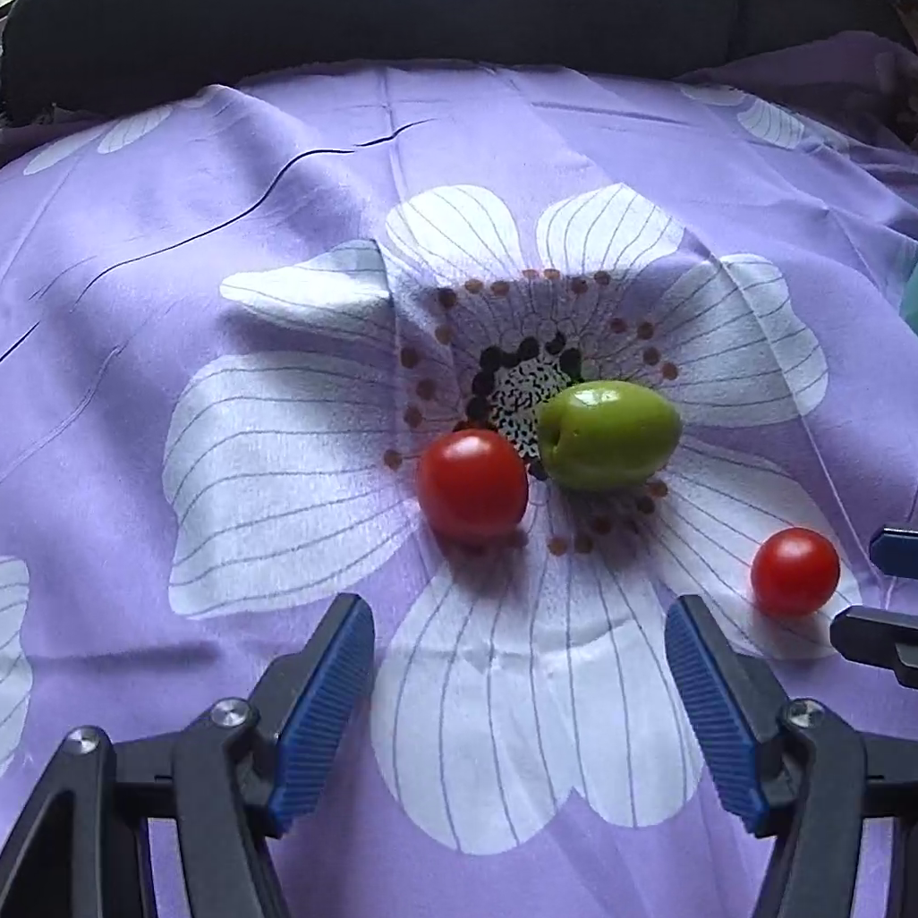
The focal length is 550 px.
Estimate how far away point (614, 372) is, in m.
0.18
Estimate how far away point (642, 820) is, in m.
0.11
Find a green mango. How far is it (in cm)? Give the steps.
Pixel: (603, 435)
Opposite edges: (538, 435), (680, 435)
Size in the image = 680 - 538 = 142 px
Real size ~ 4.3 cm
Depth = focal length * real size / size in the image = 550 * 4.3 / 142 = 16.7 cm
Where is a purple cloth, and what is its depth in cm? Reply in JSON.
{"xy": [146, 403], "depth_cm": 13.9}
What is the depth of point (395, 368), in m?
0.16
